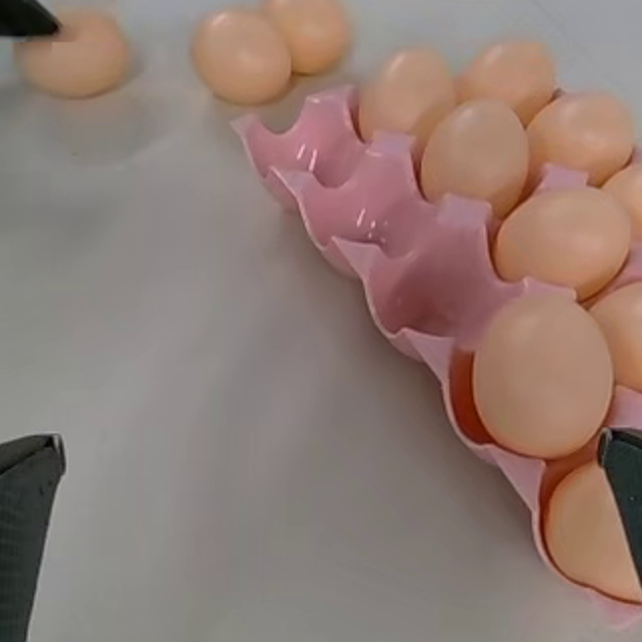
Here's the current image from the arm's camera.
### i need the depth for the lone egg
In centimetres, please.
34.9

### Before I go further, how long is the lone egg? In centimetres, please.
4.9

